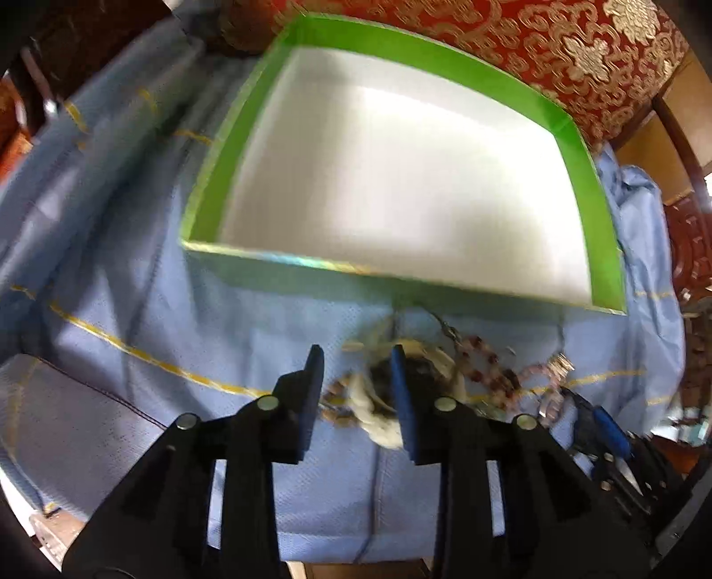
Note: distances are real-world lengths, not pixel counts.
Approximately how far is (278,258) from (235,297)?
7.7 cm

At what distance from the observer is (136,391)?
4.52 inches

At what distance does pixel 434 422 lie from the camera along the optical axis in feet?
0.231

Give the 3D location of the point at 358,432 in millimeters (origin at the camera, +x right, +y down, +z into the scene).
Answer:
(2, 90, 147)

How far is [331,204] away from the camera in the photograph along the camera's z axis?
0.575 ft

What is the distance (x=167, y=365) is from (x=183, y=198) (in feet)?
0.352

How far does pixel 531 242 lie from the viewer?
0.205m

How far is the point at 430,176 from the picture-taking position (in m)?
0.198

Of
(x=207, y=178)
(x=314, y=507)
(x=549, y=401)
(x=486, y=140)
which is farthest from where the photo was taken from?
(x=486, y=140)

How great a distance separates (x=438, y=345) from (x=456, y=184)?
5.02 inches

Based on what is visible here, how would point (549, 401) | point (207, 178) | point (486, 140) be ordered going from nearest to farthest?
1. point (207, 178)
2. point (549, 401)
3. point (486, 140)

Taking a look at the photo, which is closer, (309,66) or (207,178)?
(207,178)

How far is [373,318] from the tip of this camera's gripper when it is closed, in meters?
0.040

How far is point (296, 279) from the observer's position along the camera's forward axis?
114 millimetres

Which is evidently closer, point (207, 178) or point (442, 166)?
point (207, 178)

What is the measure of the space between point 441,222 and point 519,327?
0.342 ft

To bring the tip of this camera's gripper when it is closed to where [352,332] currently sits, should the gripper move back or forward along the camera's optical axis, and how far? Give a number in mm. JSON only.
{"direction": "forward", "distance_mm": 32}

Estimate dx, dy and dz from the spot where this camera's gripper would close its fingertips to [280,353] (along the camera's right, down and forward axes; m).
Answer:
(-0.043, 0.006, 0.020)

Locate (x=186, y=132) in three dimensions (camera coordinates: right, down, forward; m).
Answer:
(-0.129, -0.115, 0.156)

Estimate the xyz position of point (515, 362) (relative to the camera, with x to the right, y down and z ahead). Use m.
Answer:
(0.125, 0.062, 0.181)

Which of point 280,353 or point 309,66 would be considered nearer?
point 280,353

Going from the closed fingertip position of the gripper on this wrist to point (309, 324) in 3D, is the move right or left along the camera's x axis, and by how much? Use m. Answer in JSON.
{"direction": "left", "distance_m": 0.027}

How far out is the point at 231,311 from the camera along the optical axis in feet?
0.487

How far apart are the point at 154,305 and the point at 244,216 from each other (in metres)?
0.082

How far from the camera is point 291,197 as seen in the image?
0.558 ft

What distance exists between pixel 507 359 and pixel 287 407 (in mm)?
172

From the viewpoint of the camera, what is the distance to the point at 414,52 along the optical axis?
0.161 m
